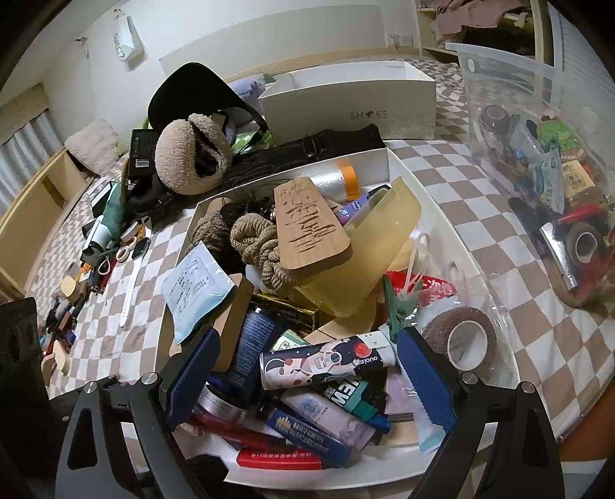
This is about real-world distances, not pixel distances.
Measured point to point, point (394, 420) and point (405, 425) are 1.1 cm apart.
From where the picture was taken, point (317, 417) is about 12.2 cm away.
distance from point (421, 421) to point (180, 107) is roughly 54.2 cm
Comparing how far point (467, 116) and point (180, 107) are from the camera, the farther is point (467, 116).
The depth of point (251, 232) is 17.8 cm.
